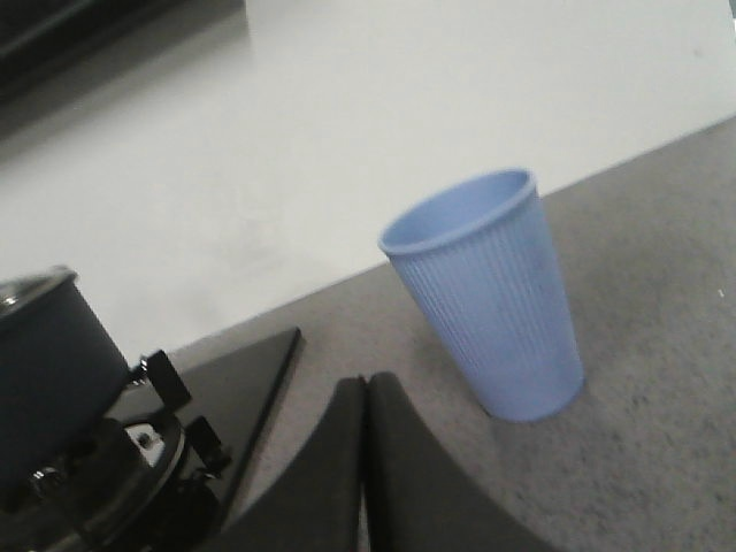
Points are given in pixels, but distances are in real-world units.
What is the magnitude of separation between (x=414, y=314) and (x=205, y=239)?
284mm

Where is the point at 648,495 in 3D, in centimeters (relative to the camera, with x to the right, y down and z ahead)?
(10.6, 8.9, 21.9)

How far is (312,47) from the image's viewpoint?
0.551 metres

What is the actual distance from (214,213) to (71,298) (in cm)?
25.5

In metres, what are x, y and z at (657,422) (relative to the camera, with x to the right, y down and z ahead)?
(0.124, 0.069, 0.247)

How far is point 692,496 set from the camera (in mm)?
210

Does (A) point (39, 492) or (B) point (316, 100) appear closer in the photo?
(A) point (39, 492)

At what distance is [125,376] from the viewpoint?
0.400m

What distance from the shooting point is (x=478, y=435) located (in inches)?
11.44

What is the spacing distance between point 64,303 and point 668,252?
0.391 metres

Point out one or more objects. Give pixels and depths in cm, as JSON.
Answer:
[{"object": "pale blue ribbed cup", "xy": [490, 306], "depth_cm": 25.2}, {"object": "pot", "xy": [46, 357], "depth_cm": 34.2}]

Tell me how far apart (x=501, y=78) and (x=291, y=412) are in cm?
36.9

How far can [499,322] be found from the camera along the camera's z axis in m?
0.256

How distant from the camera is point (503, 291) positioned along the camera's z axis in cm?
25.0

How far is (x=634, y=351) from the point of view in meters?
0.295

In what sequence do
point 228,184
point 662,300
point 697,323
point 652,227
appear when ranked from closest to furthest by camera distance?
1. point 697,323
2. point 662,300
3. point 652,227
4. point 228,184

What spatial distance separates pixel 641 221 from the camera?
429 mm

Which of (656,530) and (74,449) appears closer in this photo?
(656,530)
